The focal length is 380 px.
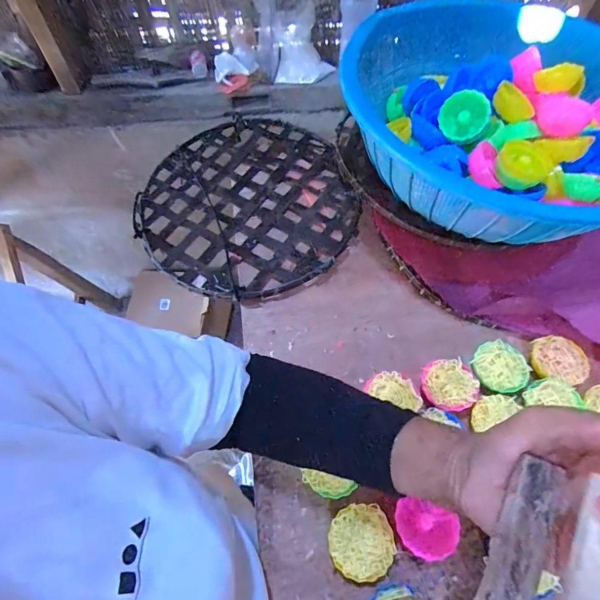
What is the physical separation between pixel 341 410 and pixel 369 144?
315 millimetres

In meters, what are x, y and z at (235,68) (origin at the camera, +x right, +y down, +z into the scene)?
(-0.144, -0.515, 0.837)

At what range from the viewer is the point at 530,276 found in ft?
1.62

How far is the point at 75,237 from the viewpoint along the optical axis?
1.09 meters

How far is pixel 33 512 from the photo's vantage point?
0.18 meters

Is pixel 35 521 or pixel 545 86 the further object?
pixel 545 86

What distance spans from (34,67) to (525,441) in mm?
1040

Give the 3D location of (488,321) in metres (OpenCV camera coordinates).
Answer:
(0.243, 0.027, 0.490)

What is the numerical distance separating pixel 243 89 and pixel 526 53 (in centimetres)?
57.2

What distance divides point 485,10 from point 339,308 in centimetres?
50.7

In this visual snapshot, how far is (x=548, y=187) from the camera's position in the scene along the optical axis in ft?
1.49

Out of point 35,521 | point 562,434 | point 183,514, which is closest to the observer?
point 35,521

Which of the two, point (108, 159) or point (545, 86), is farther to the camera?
point (108, 159)

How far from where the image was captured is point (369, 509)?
374mm

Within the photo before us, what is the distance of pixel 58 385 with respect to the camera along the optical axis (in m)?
0.20

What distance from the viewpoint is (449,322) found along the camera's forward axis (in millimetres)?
499

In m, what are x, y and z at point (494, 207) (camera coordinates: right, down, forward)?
(0.197, -0.094, 0.385)

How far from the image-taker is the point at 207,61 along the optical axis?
0.82 metres

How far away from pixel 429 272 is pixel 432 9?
371 mm

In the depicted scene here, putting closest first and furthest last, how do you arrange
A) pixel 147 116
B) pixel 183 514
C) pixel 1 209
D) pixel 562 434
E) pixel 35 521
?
pixel 35 521 < pixel 562 434 < pixel 183 514 < pixel 147 116 < pixel 1 209

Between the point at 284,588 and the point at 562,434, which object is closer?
the point at 562,434

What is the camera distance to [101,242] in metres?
1.12

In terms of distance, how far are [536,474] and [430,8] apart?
59.6cm
